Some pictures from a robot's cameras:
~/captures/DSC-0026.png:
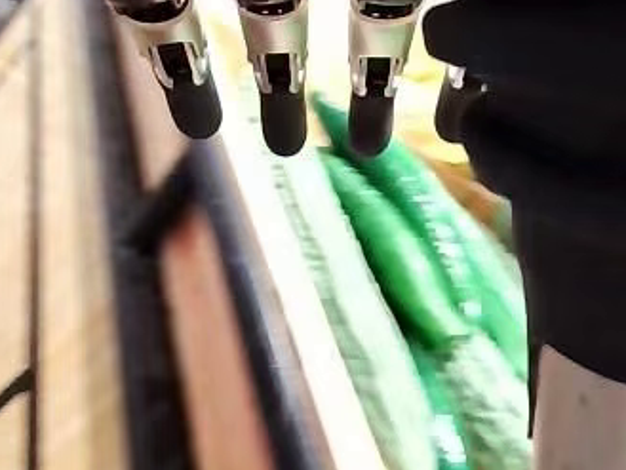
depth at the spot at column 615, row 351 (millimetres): 61
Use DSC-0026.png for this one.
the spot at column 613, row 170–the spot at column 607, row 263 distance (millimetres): 10
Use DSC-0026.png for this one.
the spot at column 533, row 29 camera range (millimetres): 53
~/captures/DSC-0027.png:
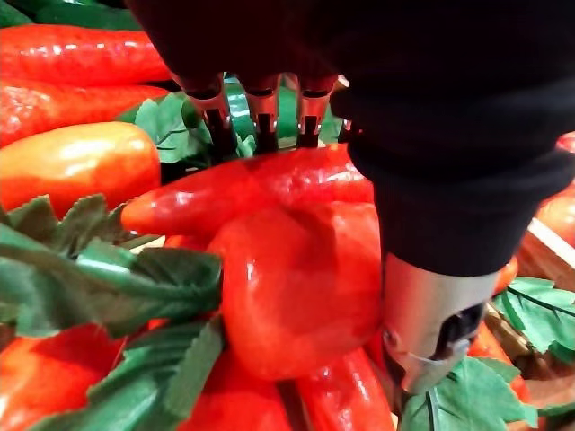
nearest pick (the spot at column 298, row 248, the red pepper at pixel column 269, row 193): spot at column 298, row 248
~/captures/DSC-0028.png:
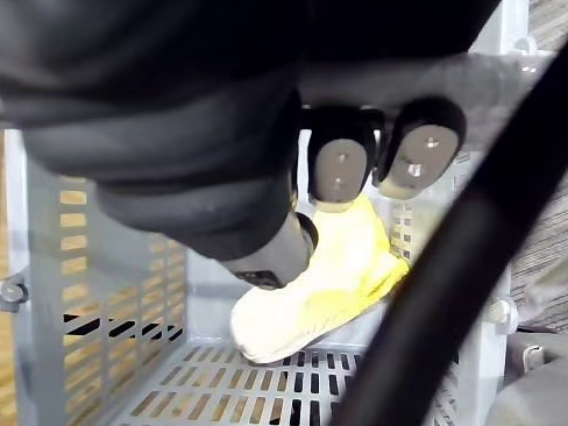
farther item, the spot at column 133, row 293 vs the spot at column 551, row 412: spot at column 133, row 293
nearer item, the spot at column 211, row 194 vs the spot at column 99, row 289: spot at column 211, row 194
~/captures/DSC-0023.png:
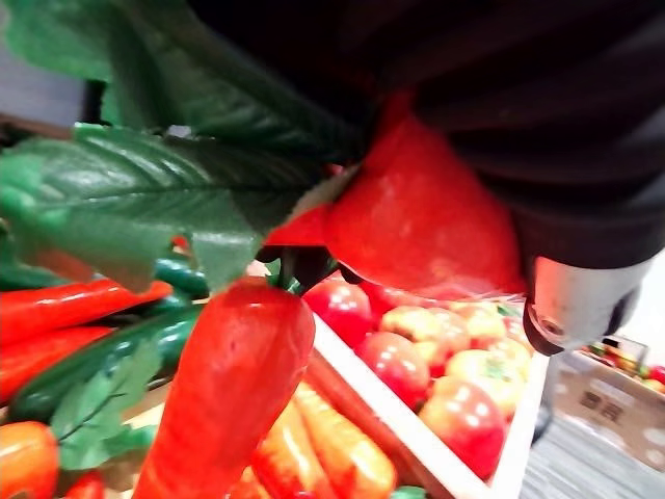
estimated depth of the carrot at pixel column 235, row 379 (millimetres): 104
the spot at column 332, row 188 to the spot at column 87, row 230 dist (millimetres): 51
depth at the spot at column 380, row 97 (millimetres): 67
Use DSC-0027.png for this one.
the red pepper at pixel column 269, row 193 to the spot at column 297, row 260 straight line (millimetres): 33
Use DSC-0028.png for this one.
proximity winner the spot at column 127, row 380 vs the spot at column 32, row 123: spot at column 32, row 123
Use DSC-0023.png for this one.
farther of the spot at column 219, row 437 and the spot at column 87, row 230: spot at column 219, row 437
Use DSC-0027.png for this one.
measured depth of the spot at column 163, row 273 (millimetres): 85
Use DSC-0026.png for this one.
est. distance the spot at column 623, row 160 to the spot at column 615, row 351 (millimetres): 22
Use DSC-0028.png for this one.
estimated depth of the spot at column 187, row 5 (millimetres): 44
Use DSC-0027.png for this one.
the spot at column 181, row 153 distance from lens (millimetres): 148
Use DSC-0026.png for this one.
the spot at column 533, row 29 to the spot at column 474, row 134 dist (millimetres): 15
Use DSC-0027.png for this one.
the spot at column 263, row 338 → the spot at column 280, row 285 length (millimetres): 14
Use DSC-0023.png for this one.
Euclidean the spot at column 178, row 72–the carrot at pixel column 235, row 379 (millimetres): 88
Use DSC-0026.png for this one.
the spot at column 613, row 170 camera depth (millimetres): 54
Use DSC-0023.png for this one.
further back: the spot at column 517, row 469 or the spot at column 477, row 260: spot at column 517, row 469
